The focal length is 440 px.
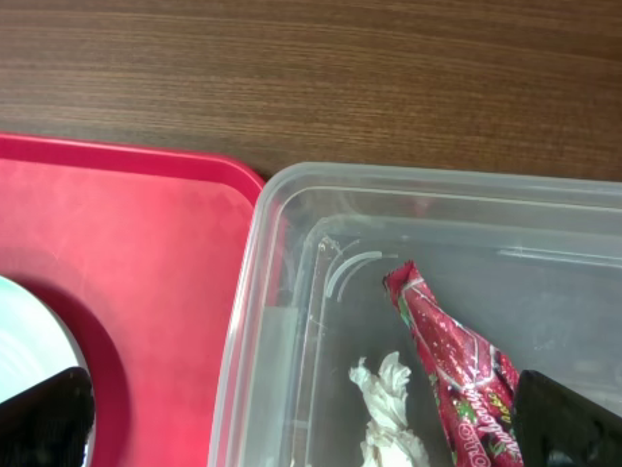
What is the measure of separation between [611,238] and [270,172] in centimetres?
18.8

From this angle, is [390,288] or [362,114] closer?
[390,288]

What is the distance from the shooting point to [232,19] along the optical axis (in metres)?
0.28

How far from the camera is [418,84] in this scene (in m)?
0.26

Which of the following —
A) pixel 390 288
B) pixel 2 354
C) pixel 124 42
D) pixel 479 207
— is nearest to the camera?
pixel 479 207

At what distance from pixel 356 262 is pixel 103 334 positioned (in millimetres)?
157

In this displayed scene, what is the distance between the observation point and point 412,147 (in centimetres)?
25.7

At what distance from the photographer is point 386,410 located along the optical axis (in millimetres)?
210

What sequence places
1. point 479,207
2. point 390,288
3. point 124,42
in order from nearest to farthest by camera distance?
point 479,207
point 390,288
point 124,42

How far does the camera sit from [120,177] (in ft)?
0.89

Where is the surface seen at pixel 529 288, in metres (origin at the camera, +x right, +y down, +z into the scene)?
(0.116, 0.029, 0.234)

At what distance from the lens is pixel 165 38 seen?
287mm

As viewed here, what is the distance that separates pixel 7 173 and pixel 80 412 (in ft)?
0.84

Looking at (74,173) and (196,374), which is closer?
(196,374)

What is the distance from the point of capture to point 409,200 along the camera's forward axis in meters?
0.16

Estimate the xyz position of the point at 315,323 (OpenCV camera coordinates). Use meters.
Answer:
(0.002, 0.049, 0.242)

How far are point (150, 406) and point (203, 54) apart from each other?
0.22 meters

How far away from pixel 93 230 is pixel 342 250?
0.15 m

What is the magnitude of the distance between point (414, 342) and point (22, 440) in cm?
19.6

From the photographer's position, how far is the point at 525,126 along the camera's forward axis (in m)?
0.25

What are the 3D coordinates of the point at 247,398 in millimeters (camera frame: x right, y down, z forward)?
(-21, 56, 148)

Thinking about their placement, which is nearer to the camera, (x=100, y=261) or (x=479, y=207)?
(x=479, y=207)

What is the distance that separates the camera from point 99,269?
0.27 meters
